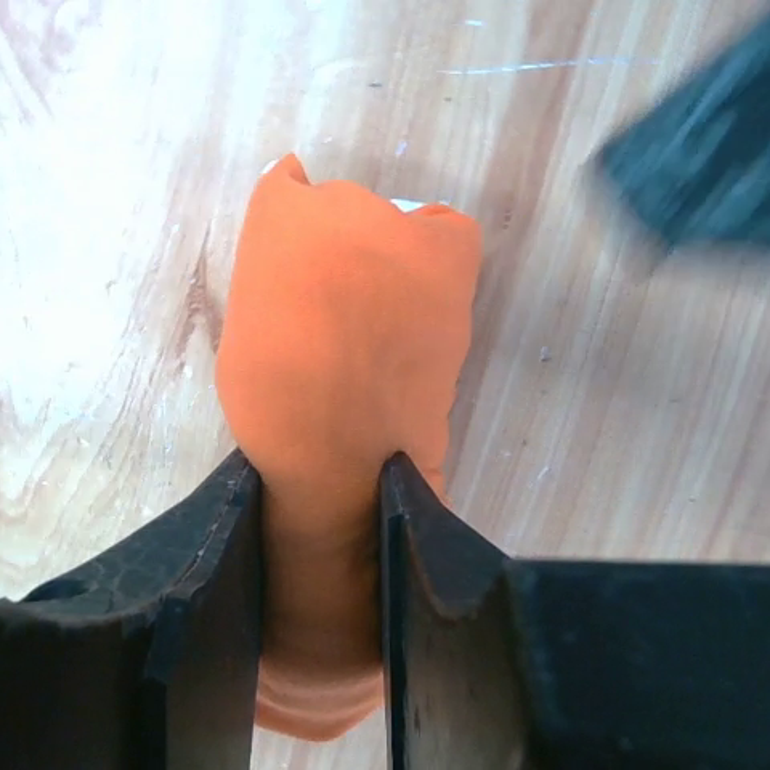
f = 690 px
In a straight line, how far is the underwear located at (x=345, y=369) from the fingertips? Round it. Approximately 4 cm.
